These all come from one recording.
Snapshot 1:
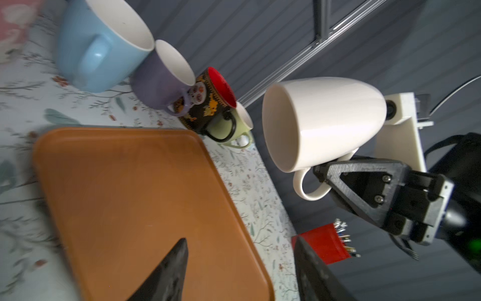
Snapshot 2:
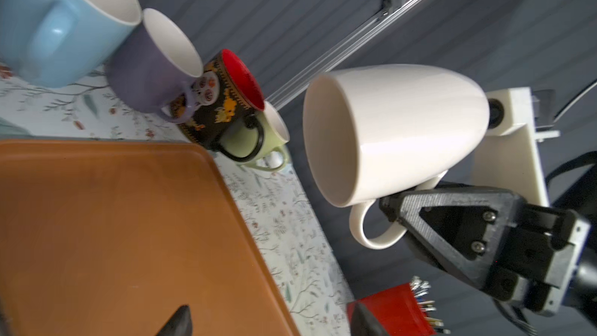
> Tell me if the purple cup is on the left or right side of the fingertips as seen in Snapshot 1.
left
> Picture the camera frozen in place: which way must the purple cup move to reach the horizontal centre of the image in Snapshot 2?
right
